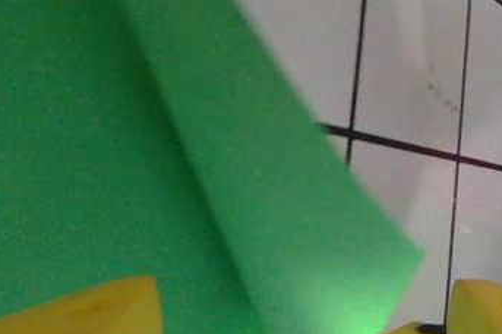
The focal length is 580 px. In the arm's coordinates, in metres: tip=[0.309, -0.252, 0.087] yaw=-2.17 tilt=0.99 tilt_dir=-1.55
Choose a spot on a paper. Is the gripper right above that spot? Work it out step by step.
Paper: pixel (49, 122)
Going straight down, the gripper lands at: (62, 244)
Offset right in the image ≈ -0.004 m
Offset up in the image ≈ 0.030 m
Image right, in the arm's axes = (cos(yaw), sin(yaw)) = (cos(-2.17), sin(-2.17)) = (-0.564, -0.826)
Image up, in the arm's axes = (-sin(yaw), cos(yaw)) = (0.826, -0.564)
Move = offset right × image right + offset up × image up = -0.004 × (-0.564, -0.826) + 0.030 × (0.826, -0.564) = (0.027, -0.014) m
Goal = tip + move = (0.309, -0.252) + (0.027, -0.014) = (0.336, -0.266) m
Distance to move = √(0.027² + (-0.014)²) = 0.030 m
Lined up (within 0.02 m)? 0.030 ≥ 0.02, so no
